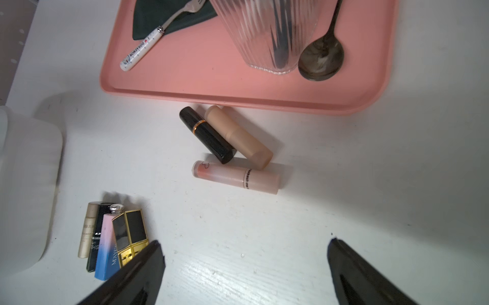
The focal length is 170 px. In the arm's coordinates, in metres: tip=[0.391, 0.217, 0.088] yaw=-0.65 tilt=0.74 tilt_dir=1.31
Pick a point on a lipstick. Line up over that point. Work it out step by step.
Lipstick: pixel (209, 137)
Where the gripper would land: (272, 223)
Gap right in the image ≈ -0.061 m
Gap up in the image ≈ 0.080 m
Image right, in the arm's axes = (cos(yaw), sin(yaw)) = (cos(-0.65), sin(-0.65)) = (0.796, -0.605)
Image up, in the arm's axes = (-sin(yaw), cos(yaw)) = (0.605, 0.796)
Move = gap right * image right + gap up * image up = -0.061 * (0.796, -0.605) + 0.080 * (0.605, 0.796) = (0.000, 0.101) m
New position = tip + move = (0.391, 0.217) + (0.000, 0.101) = (0.391, 0.318) m
Length of the move = sqrt(0.000^2 + 0.101^2) = 0.101 m
Lined up to begin with (within 0.02 m)? 0.101 >= 0.02, so no
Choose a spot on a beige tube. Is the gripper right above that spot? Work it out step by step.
Beige tube: pixel (236, 136)
Where the gripper would land: (272, 223)
Gap right in the image ≈ -0.030 m
Gap up in the image ≈ 0.079 m
Image right, in the arm's axes = (cos(yaw), sin(yaw)) = (cos(-0.65), sin(-0.65)) = (0.796, -0.605)
Image up, in the arm's axes = (-sin(yaw), cos(yaw)) = (0.605, 0.796)
Move = gap right * image right + gap up * image up = -0.030 * (0.796, -0.605) + 0.079 * (0.605, 0.796) = (0.024, 0.081) m
New position = tip + move = (0.391, 0.217) + (0.024, 0.081) = (0.415, 0.298) m
Length of the move = sqrt(0.024^2 + 0.081^2) = 0.084 m
Lined up (within 0.02 m)? 0.084 >= 0.02, so no
